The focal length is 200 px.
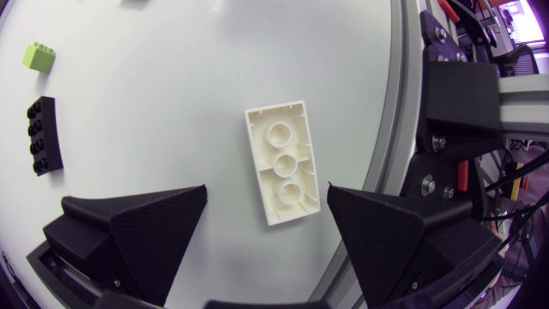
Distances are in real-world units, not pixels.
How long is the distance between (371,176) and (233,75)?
0.120 metres

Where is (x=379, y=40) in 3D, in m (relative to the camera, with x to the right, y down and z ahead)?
(0.098, -0.085, 0.131)

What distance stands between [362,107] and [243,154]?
92mm

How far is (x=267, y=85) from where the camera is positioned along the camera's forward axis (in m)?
0.119

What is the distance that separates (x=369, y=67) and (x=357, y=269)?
138 millimetres

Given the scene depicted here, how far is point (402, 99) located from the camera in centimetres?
11.6

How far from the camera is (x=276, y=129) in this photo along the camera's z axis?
10.0 cm

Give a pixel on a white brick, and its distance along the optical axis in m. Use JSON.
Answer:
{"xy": [283, 163], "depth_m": 0.102}

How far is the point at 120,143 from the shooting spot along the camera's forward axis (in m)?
0.106

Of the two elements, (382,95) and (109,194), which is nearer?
(109,194)

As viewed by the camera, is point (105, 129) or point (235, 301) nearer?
point (105, 129)

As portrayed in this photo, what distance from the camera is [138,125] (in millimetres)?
107

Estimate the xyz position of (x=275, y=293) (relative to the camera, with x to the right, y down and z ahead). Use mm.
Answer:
(9, 134, 130)

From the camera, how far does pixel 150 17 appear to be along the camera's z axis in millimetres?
102

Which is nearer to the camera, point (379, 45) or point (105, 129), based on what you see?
point (105, 129)

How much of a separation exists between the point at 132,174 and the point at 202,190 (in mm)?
53

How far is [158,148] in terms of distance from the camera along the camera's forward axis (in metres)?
0.111

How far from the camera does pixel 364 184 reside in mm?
133
